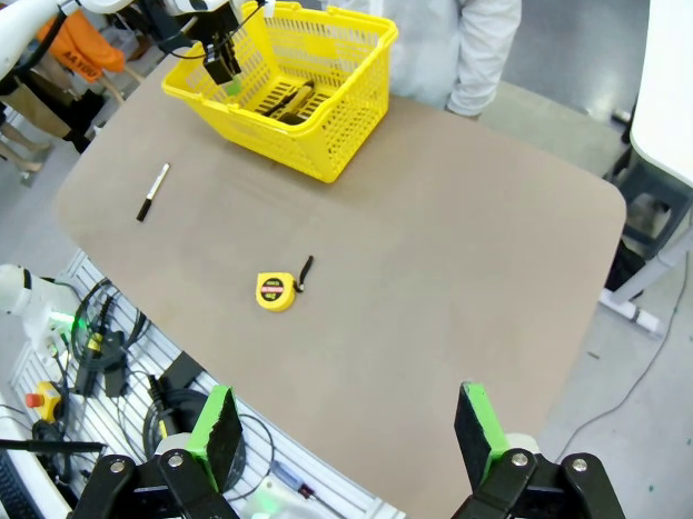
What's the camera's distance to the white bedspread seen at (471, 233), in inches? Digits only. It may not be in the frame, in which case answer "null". null
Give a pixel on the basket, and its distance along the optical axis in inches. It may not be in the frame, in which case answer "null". (355, 95), 21.9 inches
